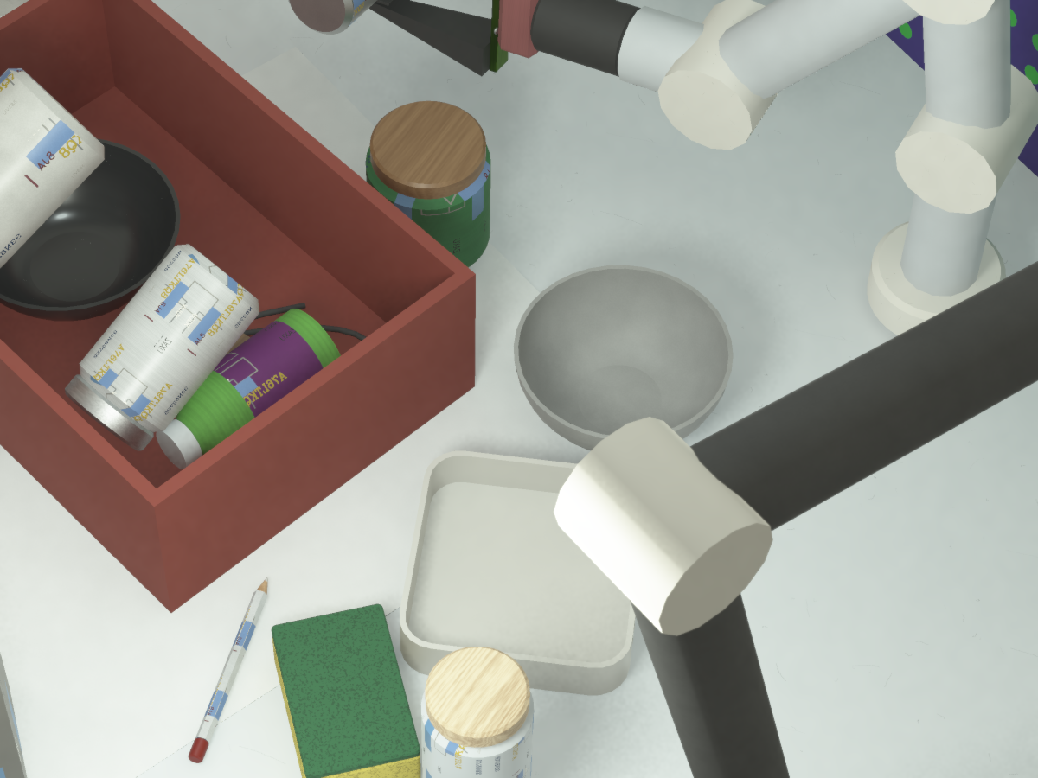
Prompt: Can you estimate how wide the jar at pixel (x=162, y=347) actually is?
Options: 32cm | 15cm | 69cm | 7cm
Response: 7cm

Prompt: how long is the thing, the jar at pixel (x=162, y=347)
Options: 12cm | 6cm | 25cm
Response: 12cm

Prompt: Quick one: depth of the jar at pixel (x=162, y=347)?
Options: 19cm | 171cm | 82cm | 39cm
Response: 171cm

